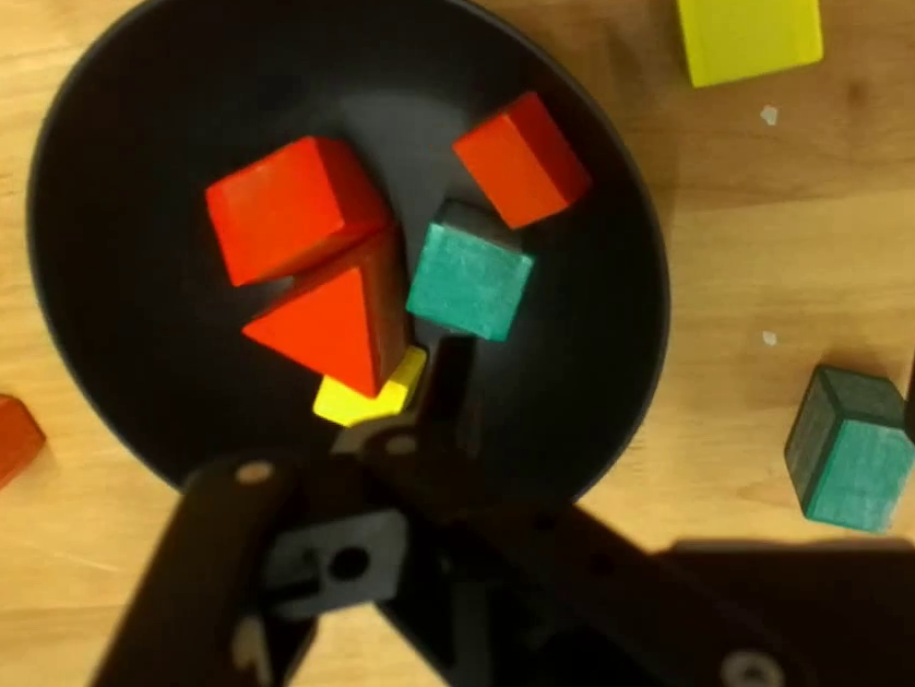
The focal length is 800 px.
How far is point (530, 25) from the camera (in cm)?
24.6
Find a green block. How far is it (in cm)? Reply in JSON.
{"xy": [471, 282], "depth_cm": 24.7}
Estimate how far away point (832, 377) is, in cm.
27.5
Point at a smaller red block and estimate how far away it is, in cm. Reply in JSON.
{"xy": [525, 162], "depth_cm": 22.6}
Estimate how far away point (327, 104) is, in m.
0.256
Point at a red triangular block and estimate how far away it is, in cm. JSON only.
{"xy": [325, 327], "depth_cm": 24.3}
